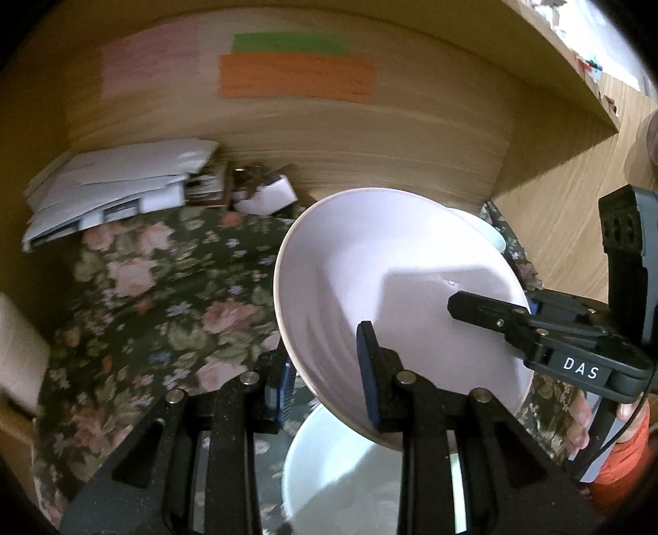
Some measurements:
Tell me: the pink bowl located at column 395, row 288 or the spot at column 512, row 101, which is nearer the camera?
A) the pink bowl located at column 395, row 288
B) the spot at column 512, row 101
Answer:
A
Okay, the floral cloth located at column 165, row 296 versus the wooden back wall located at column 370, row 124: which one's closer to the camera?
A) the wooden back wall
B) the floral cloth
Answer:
B
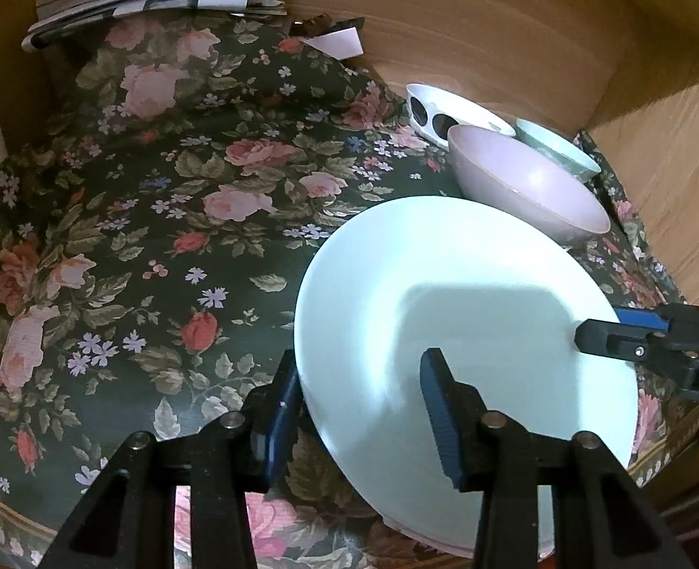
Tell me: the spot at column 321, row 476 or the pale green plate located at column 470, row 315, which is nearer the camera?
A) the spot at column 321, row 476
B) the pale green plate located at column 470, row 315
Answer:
A
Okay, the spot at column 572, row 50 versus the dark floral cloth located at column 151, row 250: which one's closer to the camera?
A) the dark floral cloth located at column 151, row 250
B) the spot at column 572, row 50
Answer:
A
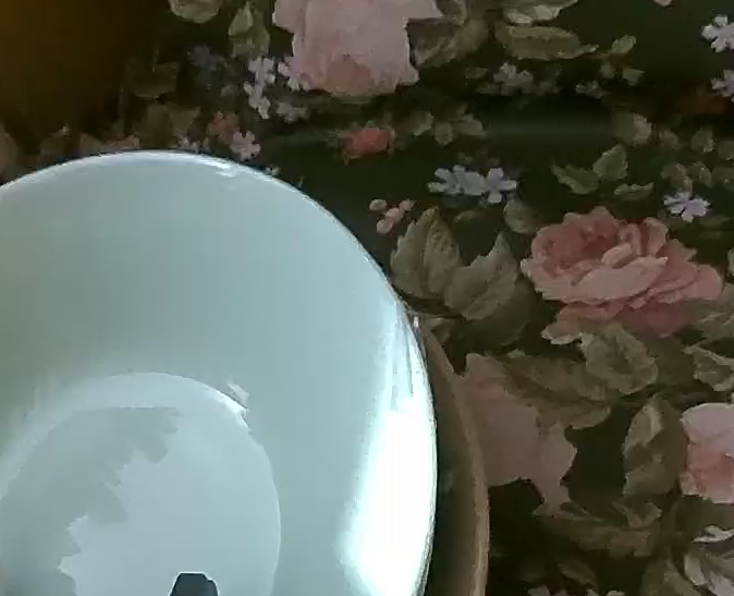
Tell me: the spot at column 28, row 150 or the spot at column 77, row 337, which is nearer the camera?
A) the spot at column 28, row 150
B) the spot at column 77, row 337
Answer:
B
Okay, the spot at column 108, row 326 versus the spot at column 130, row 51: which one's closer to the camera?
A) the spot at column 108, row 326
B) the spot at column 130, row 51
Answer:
A
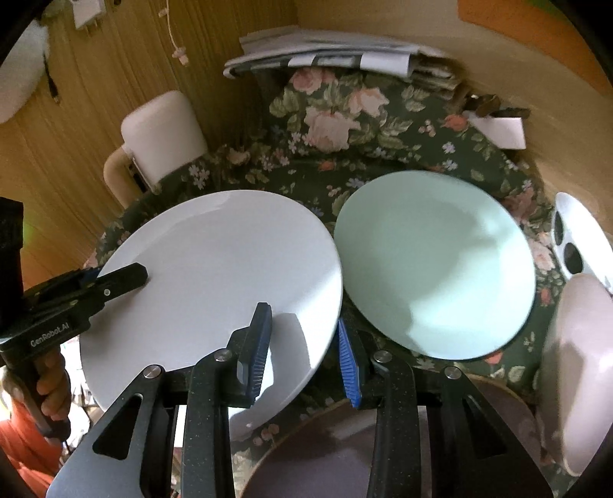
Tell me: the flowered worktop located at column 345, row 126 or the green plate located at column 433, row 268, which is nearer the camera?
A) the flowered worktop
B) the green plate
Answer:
B
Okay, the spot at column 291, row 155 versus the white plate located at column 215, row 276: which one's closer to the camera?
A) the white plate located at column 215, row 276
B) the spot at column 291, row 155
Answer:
A
